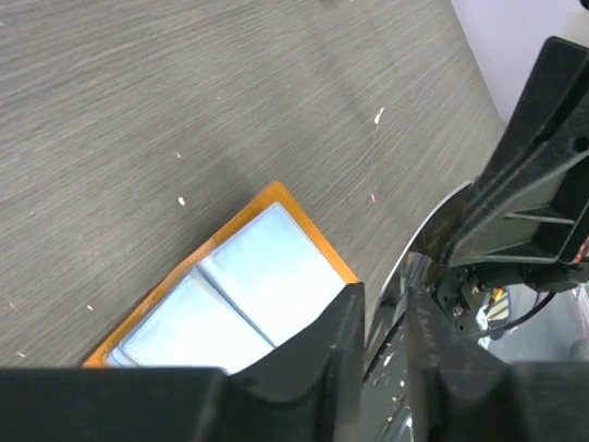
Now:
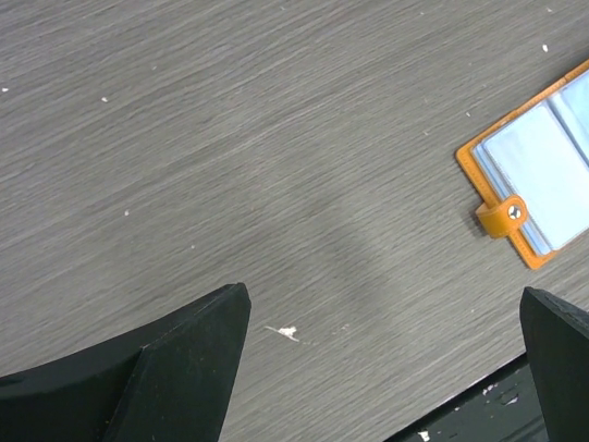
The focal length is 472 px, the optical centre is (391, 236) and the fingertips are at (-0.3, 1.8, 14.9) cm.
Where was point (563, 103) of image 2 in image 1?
[217, 269]
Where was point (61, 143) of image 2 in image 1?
out of view
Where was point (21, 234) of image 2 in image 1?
out of view
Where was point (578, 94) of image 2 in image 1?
[232, 256]
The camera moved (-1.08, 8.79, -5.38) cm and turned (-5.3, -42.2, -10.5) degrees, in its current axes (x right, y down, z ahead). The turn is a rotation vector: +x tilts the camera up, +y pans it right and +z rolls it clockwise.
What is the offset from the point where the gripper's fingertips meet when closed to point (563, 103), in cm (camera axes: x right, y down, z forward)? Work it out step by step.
In image 1: (217, 269)
Lens distortion: small
With the camera's turn undone = (217, 269) rotated by (5.3, 42.2, 10.5) degrees = (581, 225)
Disparity in y = 225 - 103 = 122 px
Pixels from centre = 225 - 236 = -11 px
Depth = (focal length × move down - pixels from centre × move ahead) / disparity = (472 × 8.79 - (-11) × (-5.38)) / 122 = (4148.88 - 59.18) / 122 = 4089.7 / 122 = 33.5 cm
Right of the camera = (x - centre x) × depth / focal length = (563 - 391) × 33.5 / 472 = 12.2 cm
Down from the camera = (y - centre y) × depth / focal length = (103 - 236) × 33.5 / 472 = -9.4 cm
Offset = (right, down, depth) - fingertips = (12.2, -9.4, 33.5) - (-0.3, 1.8, 14.9) = (12.5, -11.2, 18.6) cm
Would closing now pinch that exact spot? no
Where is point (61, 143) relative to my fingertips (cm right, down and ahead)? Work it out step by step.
In image 1: out of view, so can't triangulate
Depth by eye ≈ 29.0 cm
Right of the camera ≈ -20.6 cm
Down from the camera ≈ -5.8 cm
Offset = (right, down, depth) - fingertips = (-20.6, -5.8, 29.0) - (-0.3, 1.8, 14.9) = (-20.3, -7.6, 14.1) cm
Would closing now pinch that exact spot? no
